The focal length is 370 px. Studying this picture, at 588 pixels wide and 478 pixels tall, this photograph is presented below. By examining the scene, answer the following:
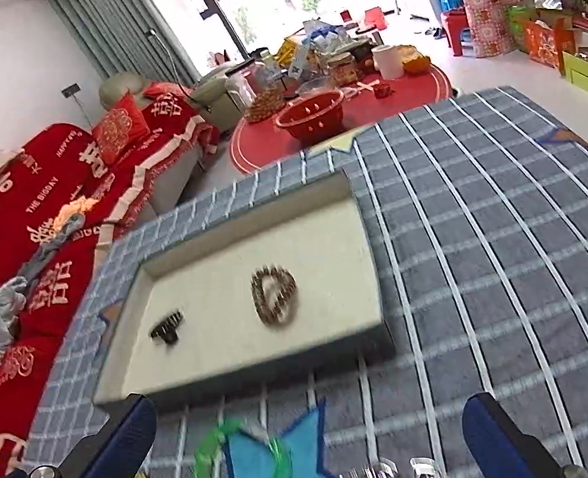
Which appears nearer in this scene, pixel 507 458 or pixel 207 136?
pixel 507 458

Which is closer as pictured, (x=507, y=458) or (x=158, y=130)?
(x=507, y=458)

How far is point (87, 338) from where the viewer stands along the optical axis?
45.8cm

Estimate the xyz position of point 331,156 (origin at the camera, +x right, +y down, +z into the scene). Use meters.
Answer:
(0.051, -0.117, 0.502)

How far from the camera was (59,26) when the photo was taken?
101.72 inches

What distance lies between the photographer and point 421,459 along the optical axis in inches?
6.75

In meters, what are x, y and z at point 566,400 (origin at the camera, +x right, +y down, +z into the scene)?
(0.159, 0.087, 0.152)

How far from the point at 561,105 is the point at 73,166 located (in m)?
2.668

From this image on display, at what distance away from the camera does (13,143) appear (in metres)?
1.870

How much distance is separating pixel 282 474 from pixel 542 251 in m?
0.250

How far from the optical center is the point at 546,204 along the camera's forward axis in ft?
0.867

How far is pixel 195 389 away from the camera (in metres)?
0.263

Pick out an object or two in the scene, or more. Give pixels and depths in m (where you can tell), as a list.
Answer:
- black hair clip (166,330): 0.347 m
- brown bead bracelet (274,298)
- shallow cream-lined tray (232,384): 0.259 m
- green bangle (240,467)

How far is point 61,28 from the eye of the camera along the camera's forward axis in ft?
8.556

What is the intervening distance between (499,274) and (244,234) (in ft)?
0.931

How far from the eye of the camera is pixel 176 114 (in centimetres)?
214.0

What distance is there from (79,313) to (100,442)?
55.9cm

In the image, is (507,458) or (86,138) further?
(86,138)
